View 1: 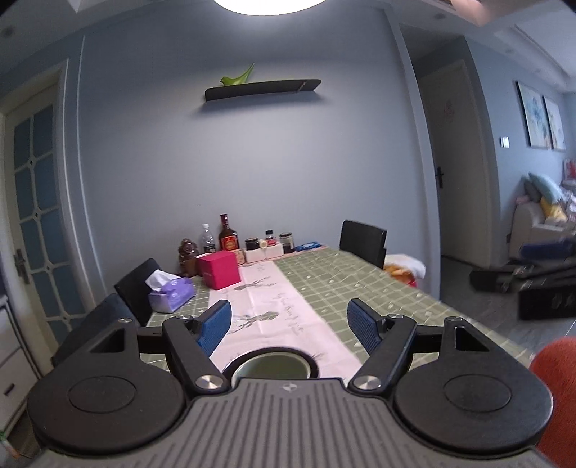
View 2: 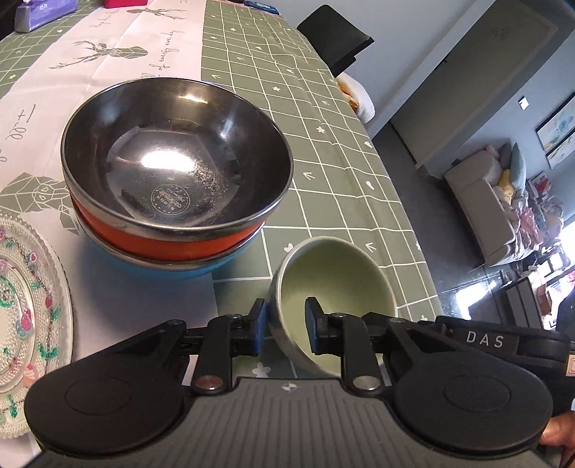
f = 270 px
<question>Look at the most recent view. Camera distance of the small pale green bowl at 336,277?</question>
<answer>0.20 m.</answer>
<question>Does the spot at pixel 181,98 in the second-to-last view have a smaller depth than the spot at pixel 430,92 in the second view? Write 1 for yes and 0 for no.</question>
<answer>1</answer>
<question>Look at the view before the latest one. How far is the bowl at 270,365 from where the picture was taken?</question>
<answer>0.33 m.</answer>
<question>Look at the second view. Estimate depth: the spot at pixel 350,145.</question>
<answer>0.38 m.</answer>
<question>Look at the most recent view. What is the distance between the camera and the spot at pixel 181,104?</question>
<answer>0.16 m.</answer>
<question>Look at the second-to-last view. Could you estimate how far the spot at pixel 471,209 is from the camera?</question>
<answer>2.26 m.</answer>
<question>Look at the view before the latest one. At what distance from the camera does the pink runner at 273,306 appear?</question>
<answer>0.76 m.</answer>
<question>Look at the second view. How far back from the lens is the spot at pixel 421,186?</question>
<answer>2.11 m.</answer>
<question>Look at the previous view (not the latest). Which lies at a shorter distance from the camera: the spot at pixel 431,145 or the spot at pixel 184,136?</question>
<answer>The spot at pixel 184,136.</answer>
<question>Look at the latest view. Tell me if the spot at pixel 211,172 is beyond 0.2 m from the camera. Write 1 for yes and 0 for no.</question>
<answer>0</answer>
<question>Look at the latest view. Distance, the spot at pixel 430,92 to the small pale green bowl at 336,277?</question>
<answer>2.72 m.</answer>
